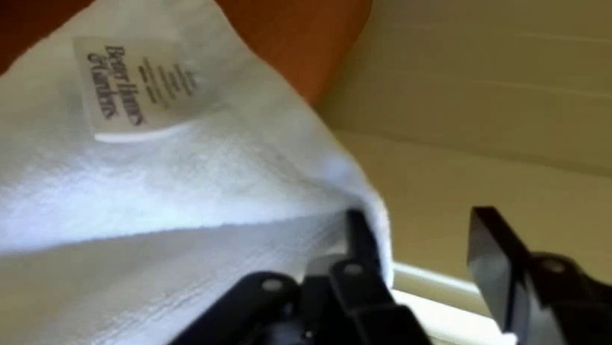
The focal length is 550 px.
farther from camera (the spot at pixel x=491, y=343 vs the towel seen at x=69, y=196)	spot at pixel x=491, y=343
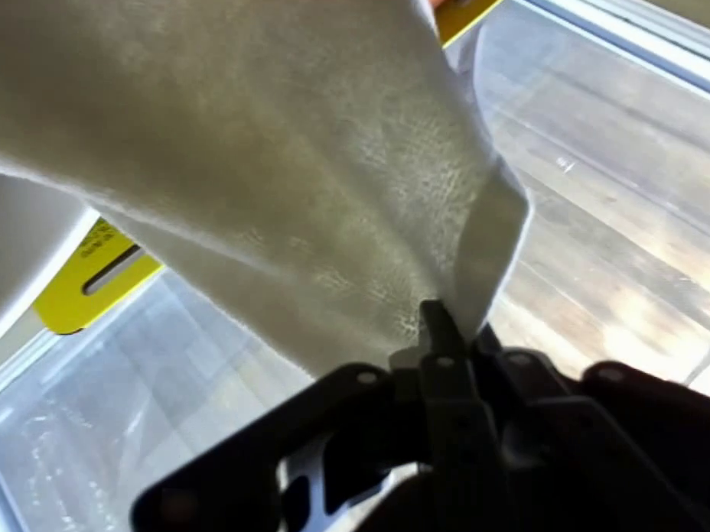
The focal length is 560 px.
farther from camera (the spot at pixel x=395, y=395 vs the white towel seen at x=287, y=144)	white towel seen at x=287, y=144
